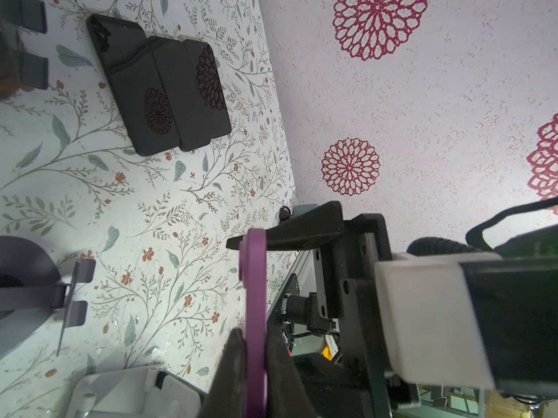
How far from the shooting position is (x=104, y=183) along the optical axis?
24.1 centimetres

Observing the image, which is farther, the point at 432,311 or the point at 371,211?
the point at 371,211

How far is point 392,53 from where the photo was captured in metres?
0.615

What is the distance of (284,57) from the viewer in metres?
0.700

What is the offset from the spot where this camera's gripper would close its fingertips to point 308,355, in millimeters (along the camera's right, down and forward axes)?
(31, 52, 84)

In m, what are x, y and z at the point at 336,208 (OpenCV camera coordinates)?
(0.035, -0.001, 0.151)

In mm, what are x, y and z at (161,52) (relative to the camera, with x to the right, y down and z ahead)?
(-165, -206, 313)

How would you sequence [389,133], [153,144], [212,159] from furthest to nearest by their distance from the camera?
[389,133]
[212,159]
[153,144]

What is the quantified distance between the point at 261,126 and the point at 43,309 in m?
0.510

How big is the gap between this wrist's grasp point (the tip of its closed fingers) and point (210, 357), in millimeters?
346

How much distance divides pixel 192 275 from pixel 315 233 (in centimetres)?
26.4

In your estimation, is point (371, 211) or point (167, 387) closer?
point (167, 387)

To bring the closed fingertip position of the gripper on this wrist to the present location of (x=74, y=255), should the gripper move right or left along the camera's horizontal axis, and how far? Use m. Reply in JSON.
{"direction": "left", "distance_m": 0.191}

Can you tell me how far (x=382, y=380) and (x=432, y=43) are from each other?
71.0 cm

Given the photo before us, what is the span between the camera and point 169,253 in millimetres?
313

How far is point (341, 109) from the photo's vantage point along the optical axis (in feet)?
2.306

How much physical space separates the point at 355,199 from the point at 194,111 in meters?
0.582

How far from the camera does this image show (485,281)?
0.222 feet

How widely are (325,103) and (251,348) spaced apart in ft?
2.391

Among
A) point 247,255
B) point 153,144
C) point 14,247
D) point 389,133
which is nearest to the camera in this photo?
point 247,255

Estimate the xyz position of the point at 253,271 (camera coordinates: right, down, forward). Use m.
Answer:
(-0.010, 0.022, 0.089)

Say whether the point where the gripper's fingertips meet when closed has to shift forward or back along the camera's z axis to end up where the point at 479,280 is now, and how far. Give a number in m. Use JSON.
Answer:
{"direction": "back", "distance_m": 0.026}

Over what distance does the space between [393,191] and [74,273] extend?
765 millimetres

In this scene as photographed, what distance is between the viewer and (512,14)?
0.525 meters

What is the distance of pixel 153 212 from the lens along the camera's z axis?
294mm

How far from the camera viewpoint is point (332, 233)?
150 mm
